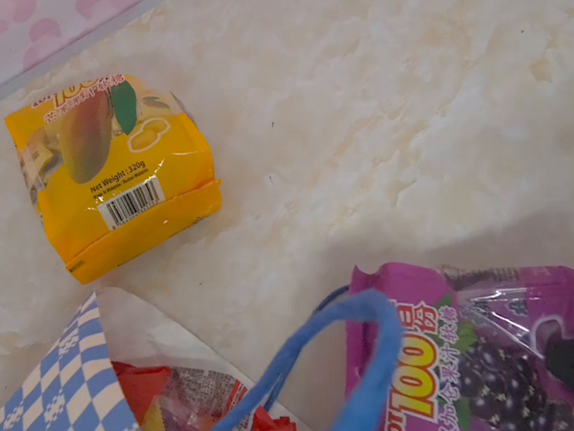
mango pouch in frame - Yes
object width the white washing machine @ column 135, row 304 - No white washing machine in view
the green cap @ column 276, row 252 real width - Not in frame
